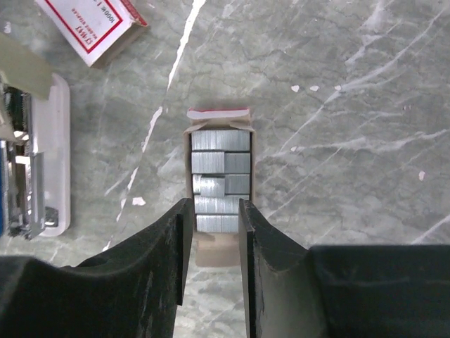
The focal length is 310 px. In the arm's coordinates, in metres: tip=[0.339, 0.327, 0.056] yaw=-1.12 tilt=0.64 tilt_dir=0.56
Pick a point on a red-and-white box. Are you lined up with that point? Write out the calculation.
Red-and-white box: pixel (100, 24)
Spot straight below the gripper: (223, 183)
Offset right in the image: about -0.064 m
Offset up in the image: about 0.089 m
Image right, in the arm's axes = (cos(yaw), sin(yaw)) = (cos(-1.12), sin(-1.12)) = (0.436, -0.900)
Image up, in the arm's axes = (-sin(yaw), cos(yaw)) = (0.900, 0.436)
Move = offset right * image right + offset up * image up = -0.064 * (0.436, -0.900) + 0.089 * (0.900, 0.436) = (0.052, 0.096) m
New position = tip + move = (0.339, 0.327) + (0.052, 0.096) = (0.391, 0.423) m
Distance to move = sqrt(0.052^2 + 0.096^2) = 0.109 m
Lined up (within 0.02 m)? 0.109 >= 0.02, so no
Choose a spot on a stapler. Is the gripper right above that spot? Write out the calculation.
Stapler: pixel (11, 93)
Spot straight below the gripper: (223, 183)
Offset right in the image: about -0.105 m
Offset up in the image: about 0.053 m
Image right, in the arm's axes = (cos(yaw), sin(yaw)) = (cos(-1.12), sin(-1.12)) = (0.436, -0.900)
Image up, in the arm's axes = (-sin(yaw), cos(yaw)) = (0.900, 0.436)
Move = offset right * image right + offset up * image up = -0.105 * (0.436, -0.900) + 0.053 * (0.900, 0.436) = (0.002, 0.118) m
New position = tip + move = (0.339, 0.327) + (0.002, 0.118) = (0.341, 0.445) m
Distance to move = sqrt(0.002^2 + 0.118^2) = 0.118 m
Lined up (within 0.02 m)? 0.118 >= 0.02, so no
